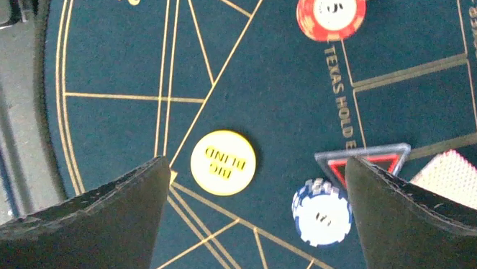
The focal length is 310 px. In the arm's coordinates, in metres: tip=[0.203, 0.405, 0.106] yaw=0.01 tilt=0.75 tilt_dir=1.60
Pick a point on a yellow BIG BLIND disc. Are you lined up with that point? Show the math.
Yellow BIG BLIND disc: at (224, 163)
Spot straight below the gripper: (260, 130)
Error right in the picture ≈ -0.029 m
Error up in the picture ≈ -0.025 m
Picture right, in the arm's axes = (cos(yaw), sin(yaw)) = (cos(0.01), sin(0.01)) = (1.000, 0.010)
Picture up, in the arm's axes = (-sin(yaw), cos(yaw)) = (-0.010, 1.000)
Move = error right × picture right + error up × picture up = -0.029 × (1.000, 0.010) + (-0.025) × (-0.010, 1.000) = (-0.029, -0.025) m
Goal = tip + move = (0.203, 0.405) + (-0.029, -0.025) = (0.174, 0.380) m
Distance to move = √((-0.029)² + (-0.025)²) = 0.038 m
Lined up (within 0.02 m)? 0.038 ≥ 0.02, so no
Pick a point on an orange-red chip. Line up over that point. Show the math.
Orange-red chip: at (332, 1)
Spot straight below the gripper: (260, 130)
Error right in the picture ≈ 0.048 m
Error up in the picture ≈ 0.089 m
Picture right, in the arm's axes = (cos(yaw), sin(yaw)) = (cos(0.01), sin(0.01)) = (1.000, 0.010)
Picture up, in the arm's axes = (-sin(yaw), cos(yaw)) = (-0.010, 1.000)
Move = error right × picture right + error up × picture up = 0.048 × (1.000, 0.010) + 0.089 × (-0.010, 1.000) = (0.047, 0.089) m
Goal = tip + move = (0.203, 0.405) + (0.047, 0.089) = (0.250, 0.494) m
Distance to move = √(0.047² + 0.089²) = 0.101 m
Lined up before moving (within 0.02 m)? 0.101 ≥ 0.02, so no
